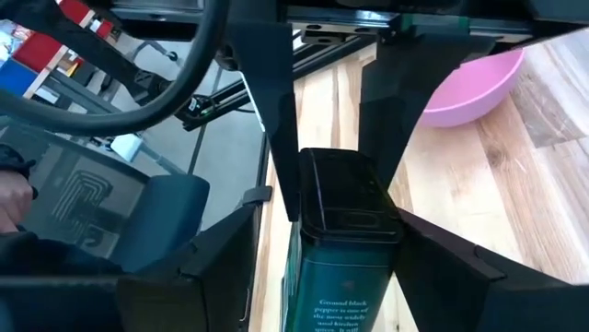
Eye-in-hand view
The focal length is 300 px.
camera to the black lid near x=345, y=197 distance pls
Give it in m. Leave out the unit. 0.096
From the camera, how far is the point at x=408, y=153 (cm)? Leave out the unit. 38.9
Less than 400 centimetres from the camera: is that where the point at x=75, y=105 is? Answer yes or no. Yes.
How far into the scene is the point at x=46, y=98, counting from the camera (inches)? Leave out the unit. 106.8
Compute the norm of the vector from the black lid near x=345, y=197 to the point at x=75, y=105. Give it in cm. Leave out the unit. 355.7
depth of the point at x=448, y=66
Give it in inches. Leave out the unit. 4.2
